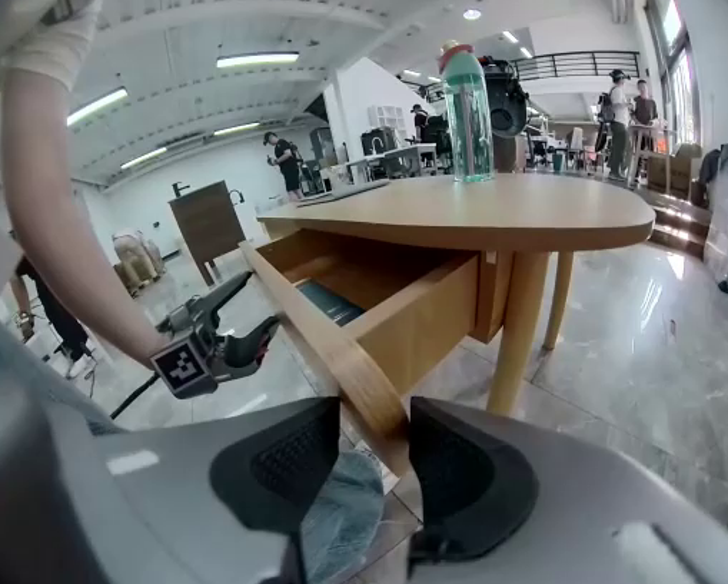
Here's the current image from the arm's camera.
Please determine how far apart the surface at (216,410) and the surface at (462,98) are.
98.9 centimeters

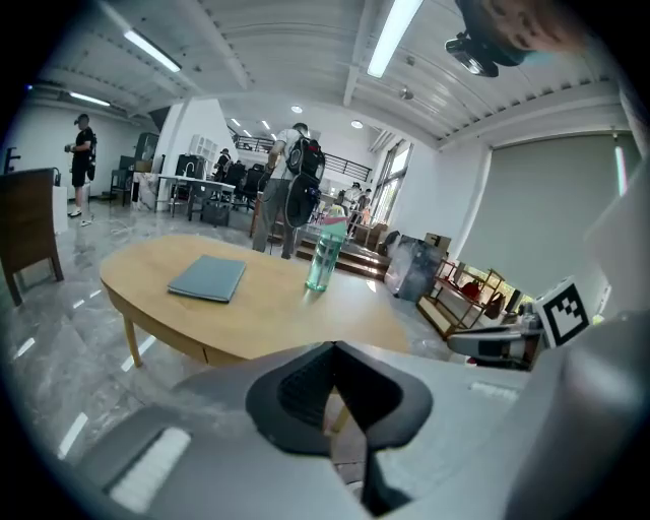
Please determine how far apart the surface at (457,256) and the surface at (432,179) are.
160.9 centimeters

